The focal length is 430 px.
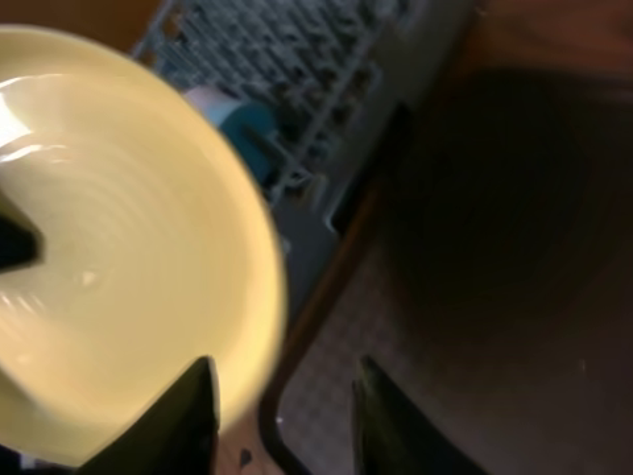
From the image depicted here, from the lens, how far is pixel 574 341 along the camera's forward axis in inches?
11.69

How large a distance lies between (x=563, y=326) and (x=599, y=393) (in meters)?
0.045

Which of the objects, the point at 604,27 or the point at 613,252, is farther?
the point at 604,27

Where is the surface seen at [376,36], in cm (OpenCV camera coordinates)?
(5.3, -18.0, 38.7)

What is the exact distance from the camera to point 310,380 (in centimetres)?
38.5

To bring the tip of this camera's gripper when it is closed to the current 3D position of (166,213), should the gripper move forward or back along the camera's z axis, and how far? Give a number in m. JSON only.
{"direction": "forward", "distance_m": 0.065}

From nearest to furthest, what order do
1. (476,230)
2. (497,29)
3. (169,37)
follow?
(476,230) → (497,29) → (169,37)

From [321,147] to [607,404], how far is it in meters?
0.274

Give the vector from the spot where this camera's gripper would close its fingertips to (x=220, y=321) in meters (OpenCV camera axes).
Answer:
(-0.030, -0.001, 0.076)

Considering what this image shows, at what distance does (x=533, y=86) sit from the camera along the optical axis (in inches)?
15.23

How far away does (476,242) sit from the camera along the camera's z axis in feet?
1.172

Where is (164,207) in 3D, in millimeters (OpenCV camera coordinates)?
(-58, -11, 159)

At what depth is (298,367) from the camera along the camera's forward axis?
39.7 cm

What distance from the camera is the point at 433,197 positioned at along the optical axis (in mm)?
395

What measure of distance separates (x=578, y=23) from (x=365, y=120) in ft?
0.653

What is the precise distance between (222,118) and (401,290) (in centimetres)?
22.8

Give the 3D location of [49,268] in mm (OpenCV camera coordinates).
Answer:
(-120, 14, 182)

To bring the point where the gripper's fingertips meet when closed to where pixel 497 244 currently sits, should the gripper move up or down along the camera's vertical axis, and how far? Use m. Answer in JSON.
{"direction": "up", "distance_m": 0.029}

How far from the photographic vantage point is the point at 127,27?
0.799m

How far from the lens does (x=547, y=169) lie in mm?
352

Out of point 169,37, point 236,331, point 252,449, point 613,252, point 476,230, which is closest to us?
point 236,331

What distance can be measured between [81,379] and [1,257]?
0.065 meters

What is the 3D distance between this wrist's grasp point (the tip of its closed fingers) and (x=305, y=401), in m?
0.306

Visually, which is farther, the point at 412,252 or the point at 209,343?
the point at 412,252

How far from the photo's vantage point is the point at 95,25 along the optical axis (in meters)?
0.769

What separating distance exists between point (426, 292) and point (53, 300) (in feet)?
0.903
